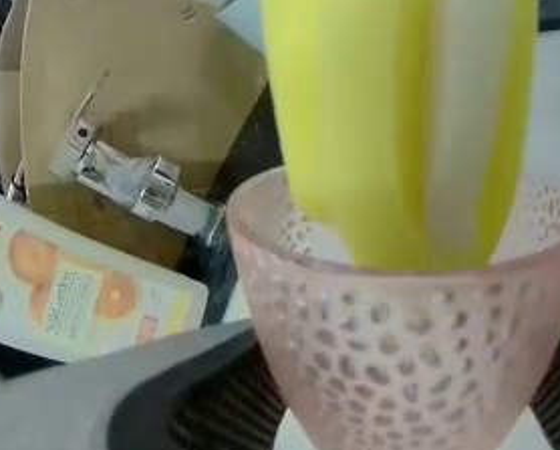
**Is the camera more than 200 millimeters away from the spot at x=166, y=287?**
yes

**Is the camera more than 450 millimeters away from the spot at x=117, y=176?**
no

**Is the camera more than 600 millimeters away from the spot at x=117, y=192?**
no

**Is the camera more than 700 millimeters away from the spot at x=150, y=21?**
no

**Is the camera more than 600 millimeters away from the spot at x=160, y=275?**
no

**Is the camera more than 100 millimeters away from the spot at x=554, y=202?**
no

